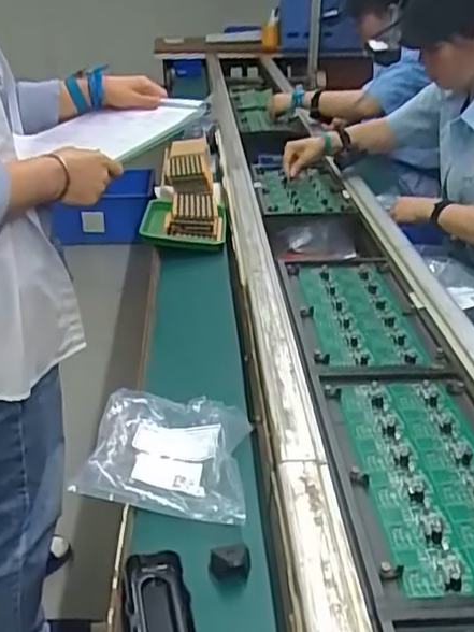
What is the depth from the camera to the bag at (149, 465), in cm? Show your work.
Opposite edges: (68, 486), (246, 518)
Physical size parallel to the image plane ≈ 20.4 cm
Size in the image = √((246 - 68)² + (518 - 486)²) = 181 px
Focal length ≈ 670 px
Distance = focal length × physical size / size in the image = 670 × 20.4 / 181 = 75.5 cm
